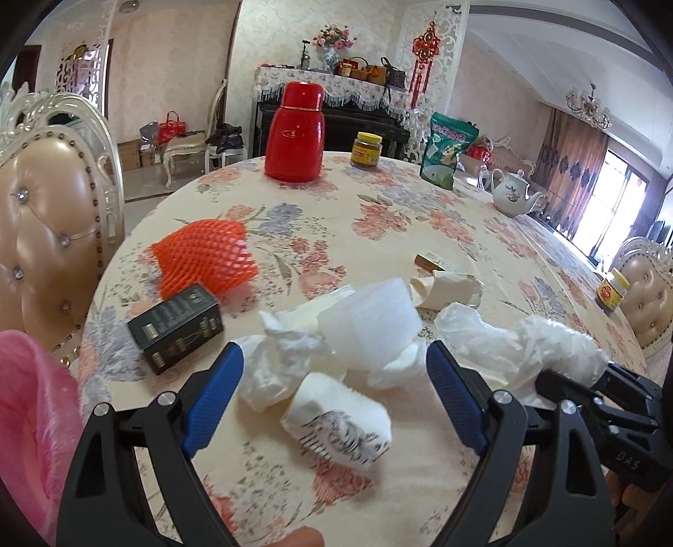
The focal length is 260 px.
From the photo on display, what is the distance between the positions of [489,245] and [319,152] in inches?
17.38

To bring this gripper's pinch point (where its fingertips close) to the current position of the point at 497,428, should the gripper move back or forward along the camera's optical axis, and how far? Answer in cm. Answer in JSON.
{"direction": "back", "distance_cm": 7.2}

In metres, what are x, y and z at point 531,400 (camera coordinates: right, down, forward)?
(0.125, 0.079, 0.117)

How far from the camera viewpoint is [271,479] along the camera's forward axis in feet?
0.456

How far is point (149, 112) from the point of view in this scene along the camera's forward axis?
7.716ft

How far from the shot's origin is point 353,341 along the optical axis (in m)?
0.180

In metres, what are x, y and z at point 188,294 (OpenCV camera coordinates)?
(-0.132, 0.016, 0.207)

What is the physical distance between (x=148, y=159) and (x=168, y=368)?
3827 mm

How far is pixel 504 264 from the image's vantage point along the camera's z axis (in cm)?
45.5

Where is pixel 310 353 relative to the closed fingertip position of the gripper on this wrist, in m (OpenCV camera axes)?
(-0.016, 0.015, 0.032)

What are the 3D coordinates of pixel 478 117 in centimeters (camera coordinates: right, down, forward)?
(227.7, -254.1, 308.6)

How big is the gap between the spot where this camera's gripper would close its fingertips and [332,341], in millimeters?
49

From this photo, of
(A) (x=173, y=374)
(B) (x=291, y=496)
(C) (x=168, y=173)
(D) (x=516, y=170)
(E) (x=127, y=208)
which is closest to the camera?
(B) (x=291, y=496)

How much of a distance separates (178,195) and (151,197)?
2.330 meters

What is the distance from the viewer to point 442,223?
0.533 metres

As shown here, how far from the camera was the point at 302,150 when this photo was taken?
1.704 ft

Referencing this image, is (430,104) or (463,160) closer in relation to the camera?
(430,104)

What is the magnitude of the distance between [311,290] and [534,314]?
0.372 m

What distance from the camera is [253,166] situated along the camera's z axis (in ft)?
2.010

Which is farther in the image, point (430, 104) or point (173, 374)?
point (430, 104)

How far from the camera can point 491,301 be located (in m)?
0.348

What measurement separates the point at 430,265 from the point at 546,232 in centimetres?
79.3

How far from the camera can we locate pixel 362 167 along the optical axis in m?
0.748

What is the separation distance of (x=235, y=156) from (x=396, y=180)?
193.1 cm

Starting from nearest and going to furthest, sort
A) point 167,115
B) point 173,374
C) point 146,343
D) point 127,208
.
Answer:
point 146,343, point 173,374, point 127,208, point 167,115

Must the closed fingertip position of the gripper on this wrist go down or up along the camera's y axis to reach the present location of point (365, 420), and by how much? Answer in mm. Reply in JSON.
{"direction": "down", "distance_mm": 55}

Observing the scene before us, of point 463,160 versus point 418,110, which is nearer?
point 418,110
